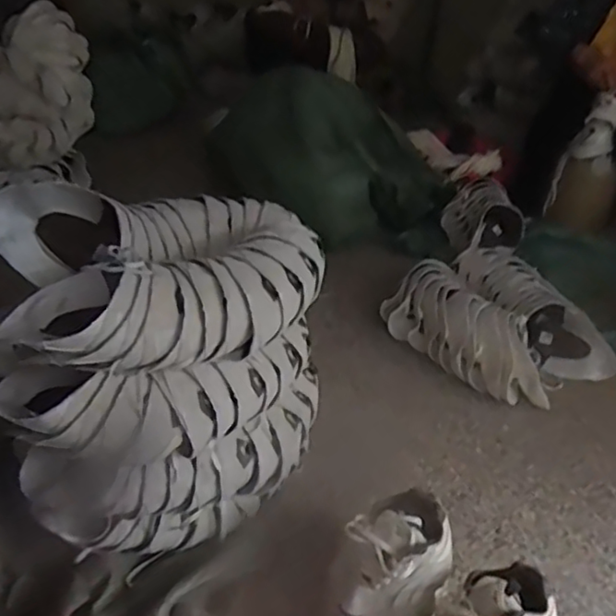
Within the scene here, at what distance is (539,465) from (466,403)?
0.199 m

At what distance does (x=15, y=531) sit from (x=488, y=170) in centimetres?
171.1

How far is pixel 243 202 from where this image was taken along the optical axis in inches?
39.17

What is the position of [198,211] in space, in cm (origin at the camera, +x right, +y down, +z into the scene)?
(-16.9, -14.9, 95.1)

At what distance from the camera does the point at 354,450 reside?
3.988 ft

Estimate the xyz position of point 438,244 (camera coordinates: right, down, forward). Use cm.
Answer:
(40.0, -19.3, 187.9)

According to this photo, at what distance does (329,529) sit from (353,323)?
1.859ft

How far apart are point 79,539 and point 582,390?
106.0cm

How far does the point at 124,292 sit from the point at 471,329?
2.773 ft

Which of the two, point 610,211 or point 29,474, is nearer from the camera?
point 29,474

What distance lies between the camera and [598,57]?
1760 mm

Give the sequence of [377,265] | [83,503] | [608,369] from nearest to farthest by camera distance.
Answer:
1. [83,503]
2. [608,369]
3. [377,265]

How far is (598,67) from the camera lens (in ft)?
5.793

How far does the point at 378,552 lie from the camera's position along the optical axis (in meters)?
0.858

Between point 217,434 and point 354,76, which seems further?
point 354,76

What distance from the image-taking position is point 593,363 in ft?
4.529

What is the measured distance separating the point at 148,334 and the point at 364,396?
682 mm

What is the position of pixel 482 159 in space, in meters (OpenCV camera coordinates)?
(0.582, -0.492, 2.047)

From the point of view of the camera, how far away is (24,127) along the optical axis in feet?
5.656

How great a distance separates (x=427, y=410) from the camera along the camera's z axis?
1.293 m

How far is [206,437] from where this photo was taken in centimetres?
85.0

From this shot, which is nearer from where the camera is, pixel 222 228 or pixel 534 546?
pixel 222 228

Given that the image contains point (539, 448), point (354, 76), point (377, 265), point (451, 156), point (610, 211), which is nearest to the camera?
point (539, 448)
